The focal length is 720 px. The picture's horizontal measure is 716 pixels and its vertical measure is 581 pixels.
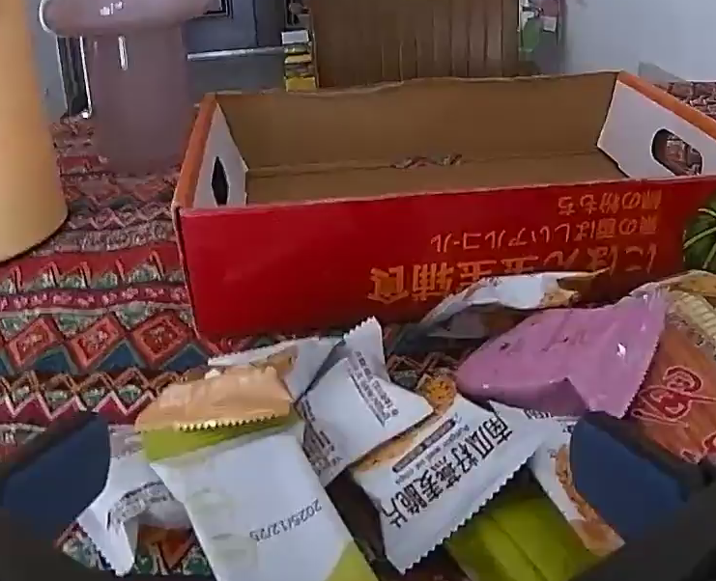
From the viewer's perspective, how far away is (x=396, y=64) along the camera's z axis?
126.5 cm

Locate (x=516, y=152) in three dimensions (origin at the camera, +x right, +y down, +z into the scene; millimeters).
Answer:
(127, -109, 559)

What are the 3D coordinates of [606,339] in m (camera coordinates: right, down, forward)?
(0.095, 0.020, 0.266)

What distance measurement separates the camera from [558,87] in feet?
1.760

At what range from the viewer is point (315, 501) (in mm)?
215

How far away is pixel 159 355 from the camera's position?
0.343 meters

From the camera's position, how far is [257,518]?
0.213 metres

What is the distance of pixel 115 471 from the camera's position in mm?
237

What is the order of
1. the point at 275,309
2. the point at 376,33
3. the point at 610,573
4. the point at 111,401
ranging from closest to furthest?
the point at 610,573 → the point at 111,401 → the point at 275,309 → the point at 376,33

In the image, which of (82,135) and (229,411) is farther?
(82,135)

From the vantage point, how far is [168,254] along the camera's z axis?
17.06 inches

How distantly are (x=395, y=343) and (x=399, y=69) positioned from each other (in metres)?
1.023

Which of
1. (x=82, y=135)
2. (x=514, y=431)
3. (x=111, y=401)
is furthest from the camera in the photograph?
(x=82, y=135)

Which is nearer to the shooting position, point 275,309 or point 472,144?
point 275,309

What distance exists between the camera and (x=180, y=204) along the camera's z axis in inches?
12.71

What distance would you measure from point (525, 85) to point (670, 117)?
12.0 cm

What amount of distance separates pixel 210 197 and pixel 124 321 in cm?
8.2

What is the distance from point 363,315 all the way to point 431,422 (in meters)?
0.125

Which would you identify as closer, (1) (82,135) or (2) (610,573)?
(2) (610,573)

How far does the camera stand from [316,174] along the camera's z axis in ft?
1.766

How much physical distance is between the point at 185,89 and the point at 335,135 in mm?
143

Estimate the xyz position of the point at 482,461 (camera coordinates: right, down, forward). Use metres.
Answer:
(0.040, 0.055, 0.224)

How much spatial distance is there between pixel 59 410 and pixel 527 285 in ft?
0.712
